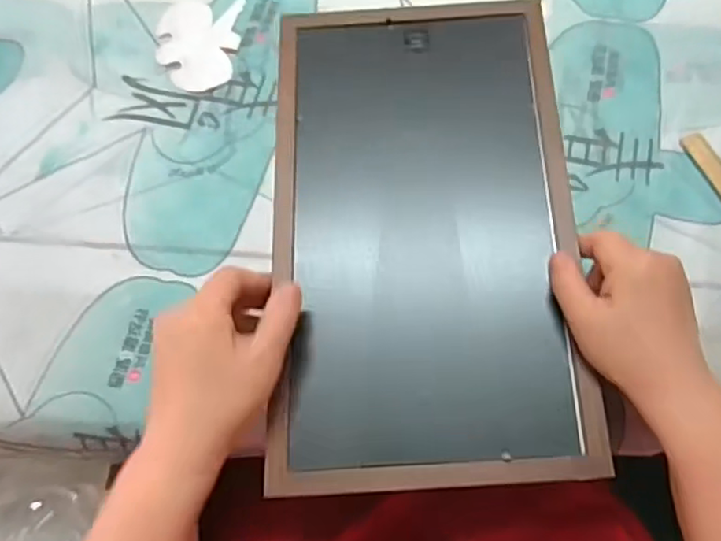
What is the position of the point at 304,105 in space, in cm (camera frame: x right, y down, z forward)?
(-3.9, -12.1, 45.6)

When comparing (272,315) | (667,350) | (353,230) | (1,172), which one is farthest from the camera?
(1,172)

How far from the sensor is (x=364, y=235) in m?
0.413

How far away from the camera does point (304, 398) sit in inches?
14.88

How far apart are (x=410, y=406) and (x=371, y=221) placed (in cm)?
12.7

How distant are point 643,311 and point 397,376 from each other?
14.8 cm

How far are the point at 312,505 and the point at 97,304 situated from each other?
23.8cm

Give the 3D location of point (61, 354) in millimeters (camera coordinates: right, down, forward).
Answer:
(-208, 60, 458)

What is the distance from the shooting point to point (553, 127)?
420mm

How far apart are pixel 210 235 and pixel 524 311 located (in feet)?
0.791

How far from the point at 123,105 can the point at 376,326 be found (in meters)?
0.302

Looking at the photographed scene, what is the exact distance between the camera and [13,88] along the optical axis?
55.0 cm

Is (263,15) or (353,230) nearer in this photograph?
(353,230)

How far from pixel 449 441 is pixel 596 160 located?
0.816 feet

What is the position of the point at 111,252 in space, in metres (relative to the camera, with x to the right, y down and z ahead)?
(-0.184, -0.013, 0.483)

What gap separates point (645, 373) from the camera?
1.072ft

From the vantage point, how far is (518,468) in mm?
346

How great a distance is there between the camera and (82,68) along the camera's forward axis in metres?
0.548

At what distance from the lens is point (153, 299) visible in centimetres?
46.0

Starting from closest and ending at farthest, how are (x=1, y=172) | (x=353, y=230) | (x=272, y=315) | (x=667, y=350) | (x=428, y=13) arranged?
1. (x=667, y=350)
2. (x=272, y=315)
3. (x=353, y=230)
4. (x=428, y=13)
5. (x=1, y=172)

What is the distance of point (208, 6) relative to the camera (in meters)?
0.557

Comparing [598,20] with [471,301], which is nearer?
[471,301]

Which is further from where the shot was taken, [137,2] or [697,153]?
[137,2]
